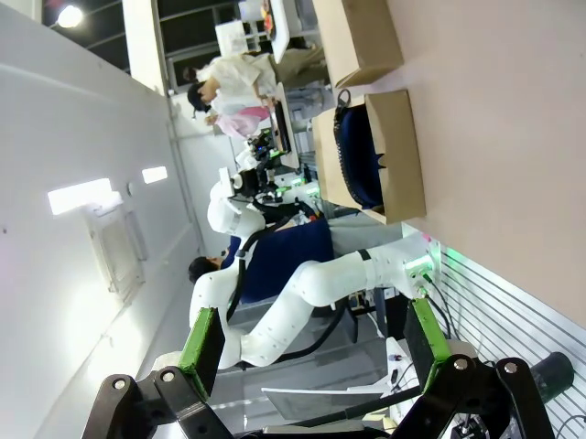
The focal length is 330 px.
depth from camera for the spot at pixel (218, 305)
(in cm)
95.6 centimetres.
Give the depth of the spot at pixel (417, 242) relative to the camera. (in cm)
91.2 centimetres.
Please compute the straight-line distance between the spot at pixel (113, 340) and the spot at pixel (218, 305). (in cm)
195.9 centimetres.
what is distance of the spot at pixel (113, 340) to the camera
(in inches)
91.5 inches.
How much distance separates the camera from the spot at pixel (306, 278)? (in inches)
34.1 inches.
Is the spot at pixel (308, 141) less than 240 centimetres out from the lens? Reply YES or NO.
NO.
